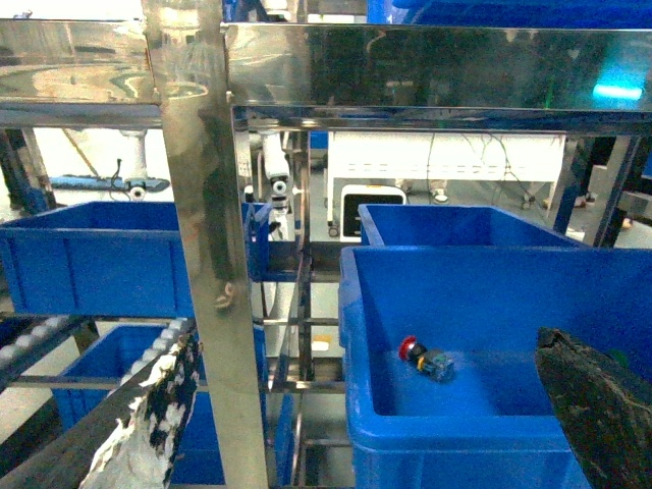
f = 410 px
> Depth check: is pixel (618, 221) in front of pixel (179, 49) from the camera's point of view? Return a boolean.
False
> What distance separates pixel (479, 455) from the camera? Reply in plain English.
It's 26.7 centimeters away.
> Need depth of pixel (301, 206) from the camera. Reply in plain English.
I'd estimate 102.1 centimeters.
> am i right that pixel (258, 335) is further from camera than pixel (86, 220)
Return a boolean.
False
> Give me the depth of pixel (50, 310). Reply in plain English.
Estimated at 75.8 centimeters.
